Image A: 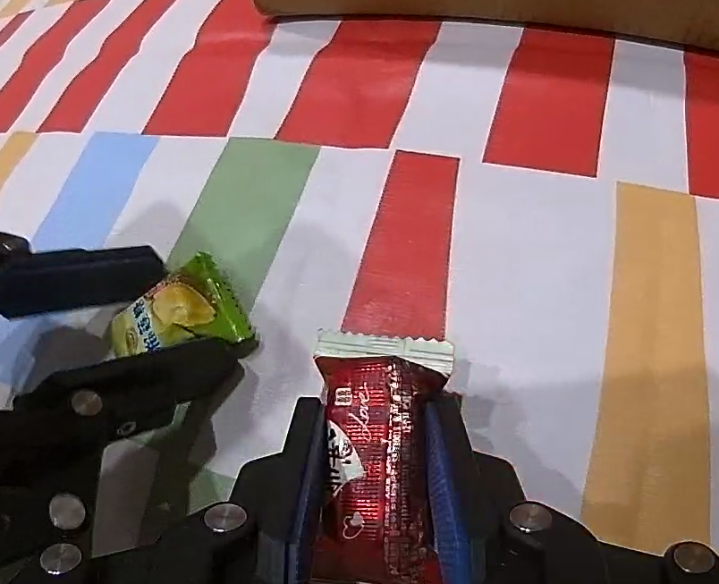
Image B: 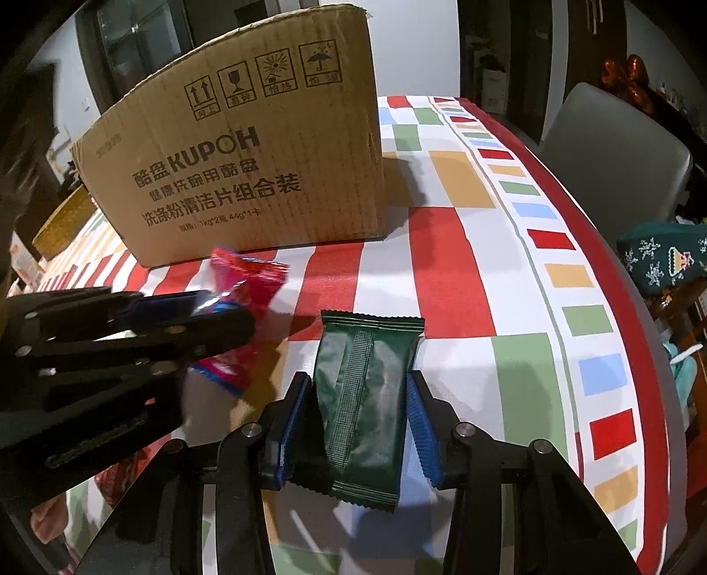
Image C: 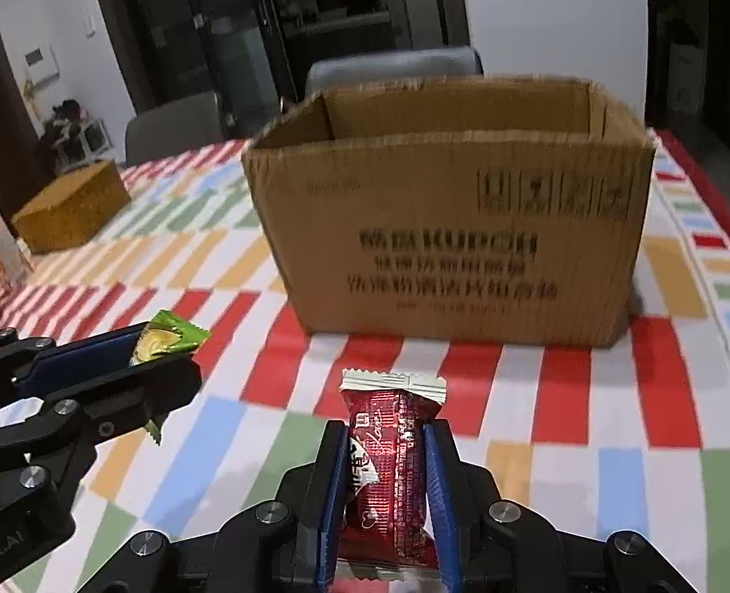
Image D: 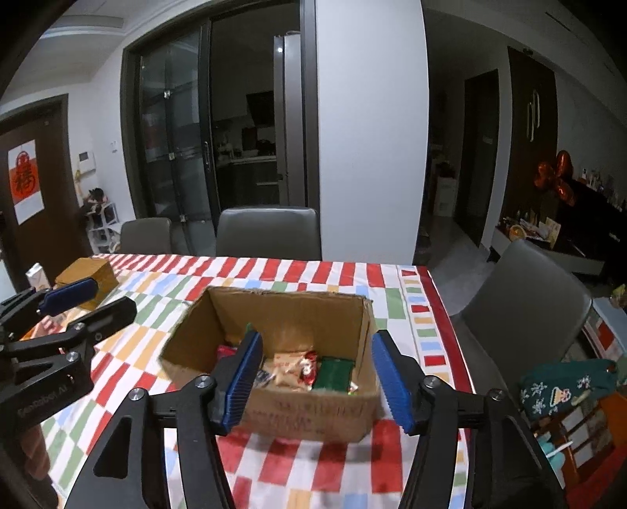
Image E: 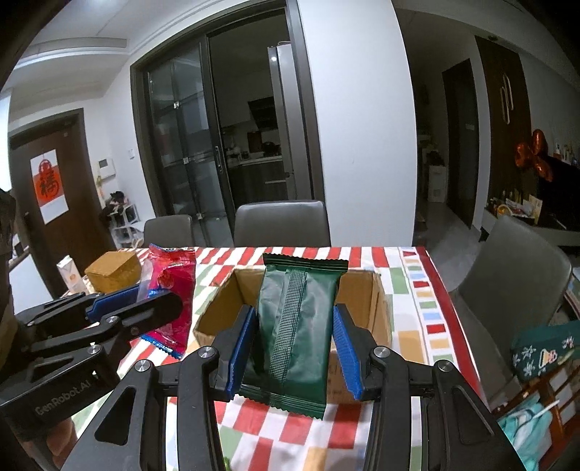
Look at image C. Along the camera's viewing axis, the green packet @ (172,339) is 5.1 inches out.
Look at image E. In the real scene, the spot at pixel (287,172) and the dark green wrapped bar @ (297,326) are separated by 64.4 inches, point to point.
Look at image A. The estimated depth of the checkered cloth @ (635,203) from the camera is 6.0 inches.
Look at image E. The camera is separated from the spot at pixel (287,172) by 64.0 inches.
